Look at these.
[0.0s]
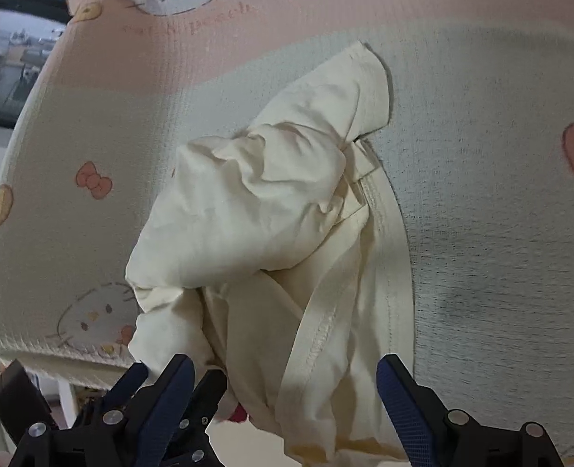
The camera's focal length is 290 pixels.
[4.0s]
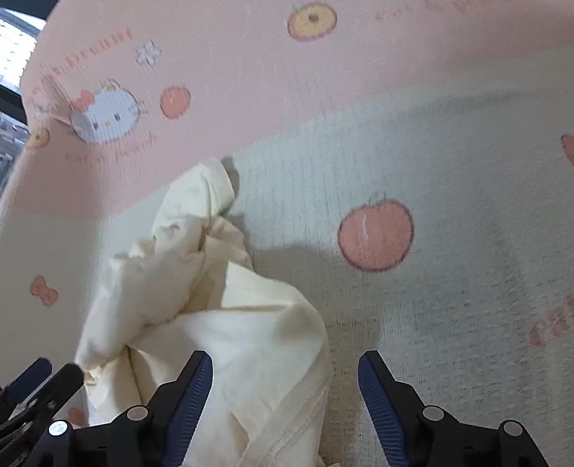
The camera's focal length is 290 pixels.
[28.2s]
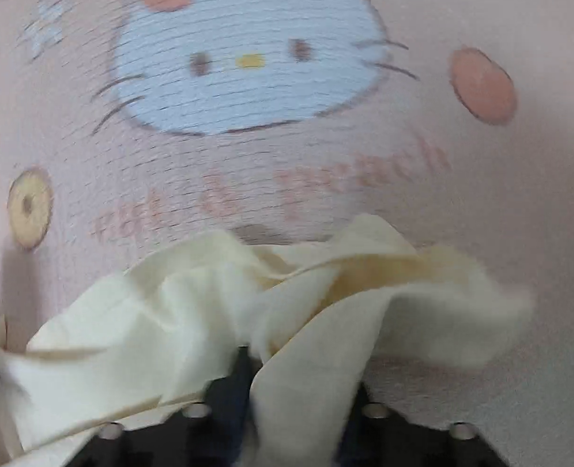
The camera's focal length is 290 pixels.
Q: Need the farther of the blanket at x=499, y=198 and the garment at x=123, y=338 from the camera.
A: The blanket.
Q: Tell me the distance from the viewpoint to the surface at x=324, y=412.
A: 7cm.
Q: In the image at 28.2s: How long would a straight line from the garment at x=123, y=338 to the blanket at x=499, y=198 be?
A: 23cm.
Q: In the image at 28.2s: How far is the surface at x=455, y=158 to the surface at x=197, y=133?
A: 16cm.
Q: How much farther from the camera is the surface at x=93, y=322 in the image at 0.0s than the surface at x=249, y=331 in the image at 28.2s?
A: 15cm.
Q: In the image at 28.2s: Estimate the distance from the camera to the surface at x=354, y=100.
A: 17cm.
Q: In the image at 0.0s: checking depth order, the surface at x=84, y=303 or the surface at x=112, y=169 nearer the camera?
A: The surface at x=84, y=303.
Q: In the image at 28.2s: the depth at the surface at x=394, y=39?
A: 18cm.
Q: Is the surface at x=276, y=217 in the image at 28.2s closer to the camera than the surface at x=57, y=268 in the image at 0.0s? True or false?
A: True.
